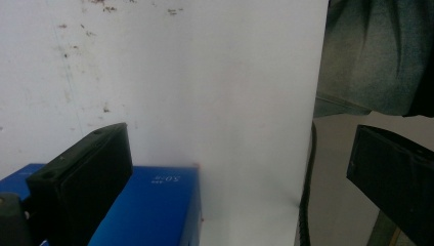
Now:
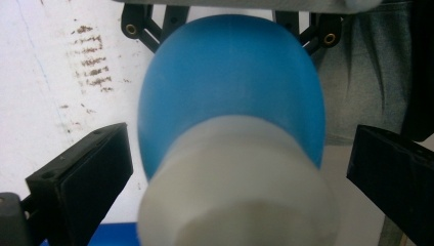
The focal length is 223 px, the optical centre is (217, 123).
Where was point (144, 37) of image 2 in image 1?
moved
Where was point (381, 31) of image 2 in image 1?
out of view
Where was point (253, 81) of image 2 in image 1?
moved
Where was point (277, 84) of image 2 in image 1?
moved
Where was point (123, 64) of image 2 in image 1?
out of view
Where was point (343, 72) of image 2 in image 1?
[359, 32]
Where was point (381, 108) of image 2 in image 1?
[395, 71]
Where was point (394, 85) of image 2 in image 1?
[412, 46]
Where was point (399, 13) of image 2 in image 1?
out of view
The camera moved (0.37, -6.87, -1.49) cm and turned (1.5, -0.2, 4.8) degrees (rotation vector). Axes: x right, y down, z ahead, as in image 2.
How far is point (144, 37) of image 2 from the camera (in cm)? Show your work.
Same point in image 1: it moved, so can't triangulate
Depth by eye ≈ 12.1 cm
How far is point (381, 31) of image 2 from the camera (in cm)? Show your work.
Same point in image 1: out of view, so can't triangulate
Depth by eye ≈ 33.5 cm
